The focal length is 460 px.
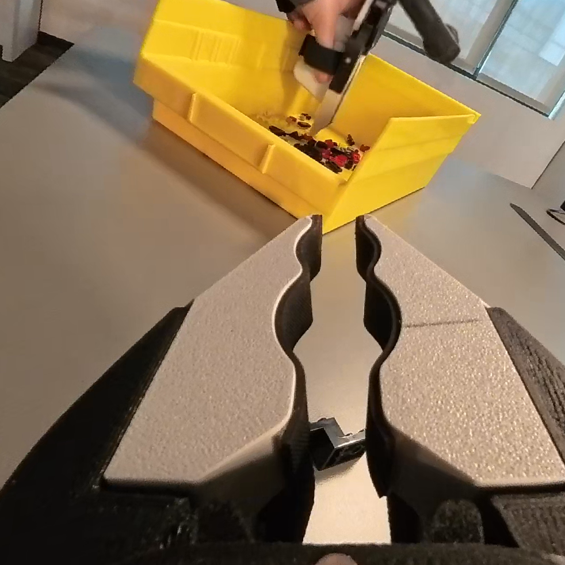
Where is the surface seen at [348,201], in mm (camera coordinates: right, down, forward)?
(52, -62, 337)

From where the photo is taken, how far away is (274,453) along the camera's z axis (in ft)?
0.234

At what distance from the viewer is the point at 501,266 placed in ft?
1.450

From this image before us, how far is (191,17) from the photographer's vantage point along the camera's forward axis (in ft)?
1.251

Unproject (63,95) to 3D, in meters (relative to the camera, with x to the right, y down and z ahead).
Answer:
(-0.167, -0.149, 0.383)

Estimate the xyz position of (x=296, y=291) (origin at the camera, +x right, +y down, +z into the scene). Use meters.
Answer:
(0.004, 0.001, 0.103)

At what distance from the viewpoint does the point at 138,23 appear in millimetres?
2490

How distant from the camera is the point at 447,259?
1.331 ft

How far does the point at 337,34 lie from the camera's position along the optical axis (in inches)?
17.90

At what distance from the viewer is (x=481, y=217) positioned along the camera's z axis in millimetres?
541

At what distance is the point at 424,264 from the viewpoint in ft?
0.348

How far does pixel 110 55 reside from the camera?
0.498 meters
